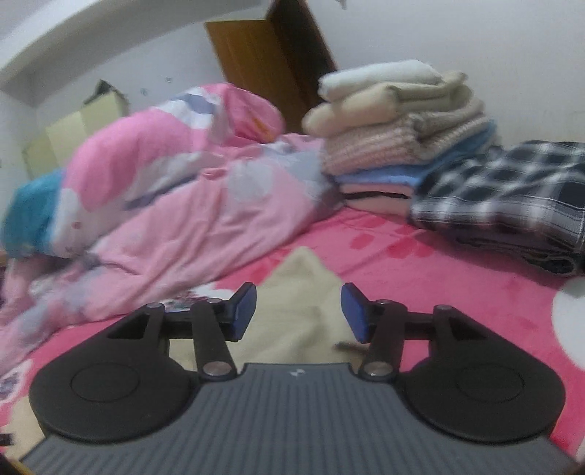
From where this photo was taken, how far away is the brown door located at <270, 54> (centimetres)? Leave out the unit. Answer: 214.8
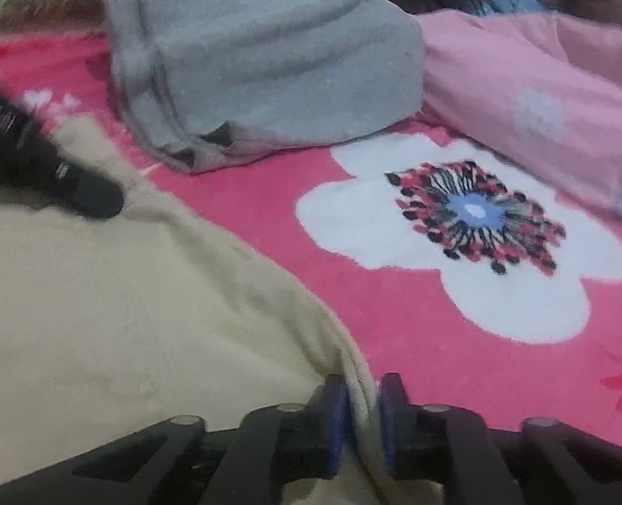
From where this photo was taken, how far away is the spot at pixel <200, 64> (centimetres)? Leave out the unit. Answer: 32.5
